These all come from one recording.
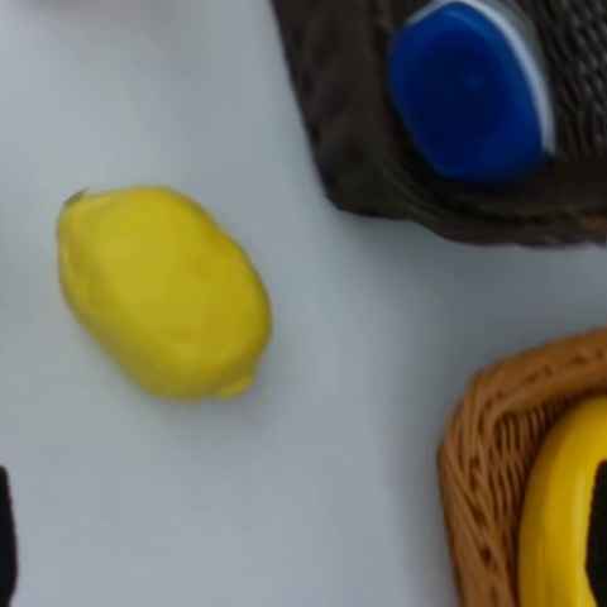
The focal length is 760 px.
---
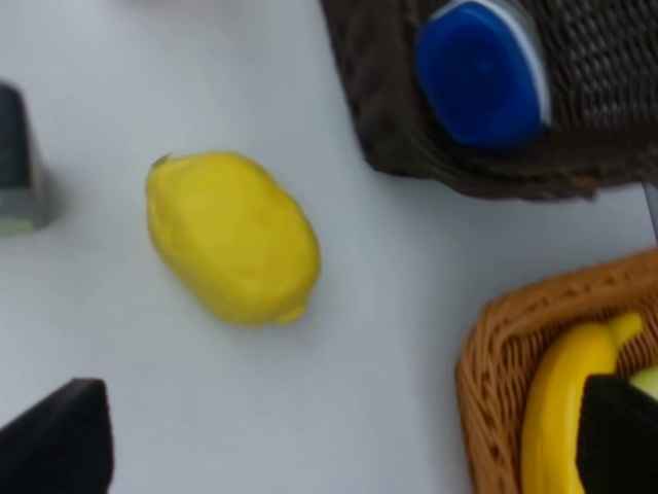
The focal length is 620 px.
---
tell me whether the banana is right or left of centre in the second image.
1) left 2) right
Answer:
2
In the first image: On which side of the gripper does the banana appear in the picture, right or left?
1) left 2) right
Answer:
2
